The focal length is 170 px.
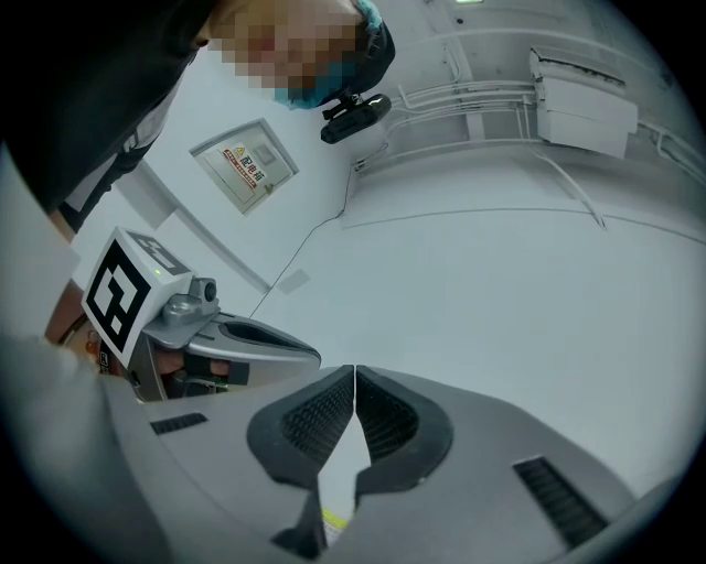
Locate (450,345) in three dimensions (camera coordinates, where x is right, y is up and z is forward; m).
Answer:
(0.311, -0.211, 0.479)

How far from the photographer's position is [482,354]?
416 mm

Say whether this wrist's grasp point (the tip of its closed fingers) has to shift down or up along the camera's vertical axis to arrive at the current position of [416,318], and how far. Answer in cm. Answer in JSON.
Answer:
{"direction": "down", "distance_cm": 8.9}

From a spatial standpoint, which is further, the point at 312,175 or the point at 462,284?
the point at 312,175

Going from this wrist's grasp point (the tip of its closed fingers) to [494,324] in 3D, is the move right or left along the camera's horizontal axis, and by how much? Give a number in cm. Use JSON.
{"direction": "right", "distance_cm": 46.8}

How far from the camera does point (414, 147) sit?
1.384 metres

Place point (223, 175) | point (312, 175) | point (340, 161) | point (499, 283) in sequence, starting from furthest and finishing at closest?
point (340, 161) > point (312, 175) > point (223, 175) > point (499, 283)

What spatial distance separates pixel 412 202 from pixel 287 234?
2.877 feet

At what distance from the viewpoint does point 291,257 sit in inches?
40.91

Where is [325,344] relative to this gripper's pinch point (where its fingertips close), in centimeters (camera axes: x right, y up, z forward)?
(-11.7, -22.1, 57.6)

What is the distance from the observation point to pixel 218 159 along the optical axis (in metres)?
0.640

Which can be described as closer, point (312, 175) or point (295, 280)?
point (295, 280)

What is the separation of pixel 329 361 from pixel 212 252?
2.598 ft

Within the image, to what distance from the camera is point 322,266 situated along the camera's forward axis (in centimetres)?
105.1

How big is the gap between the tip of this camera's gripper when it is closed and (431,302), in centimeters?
57.8

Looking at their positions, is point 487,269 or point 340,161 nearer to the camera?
point 487,269

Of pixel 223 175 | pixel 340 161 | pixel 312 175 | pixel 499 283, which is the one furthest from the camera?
pixel 340 161

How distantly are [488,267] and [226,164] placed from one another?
140.1 centimetres

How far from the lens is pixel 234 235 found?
752mm

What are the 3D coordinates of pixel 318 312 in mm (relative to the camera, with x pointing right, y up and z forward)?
(-185, -160, 821)

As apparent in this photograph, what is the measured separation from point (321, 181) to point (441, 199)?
3.082 ft

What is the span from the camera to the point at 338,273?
93.7cm

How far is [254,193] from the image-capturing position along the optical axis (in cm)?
84.6

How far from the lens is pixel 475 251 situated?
63.6 cm

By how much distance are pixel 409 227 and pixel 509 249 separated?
20.85 inches

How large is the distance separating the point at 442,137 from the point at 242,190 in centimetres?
183.8

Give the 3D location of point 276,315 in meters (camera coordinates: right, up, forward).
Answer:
(-0.480, -0.214, 0.951)
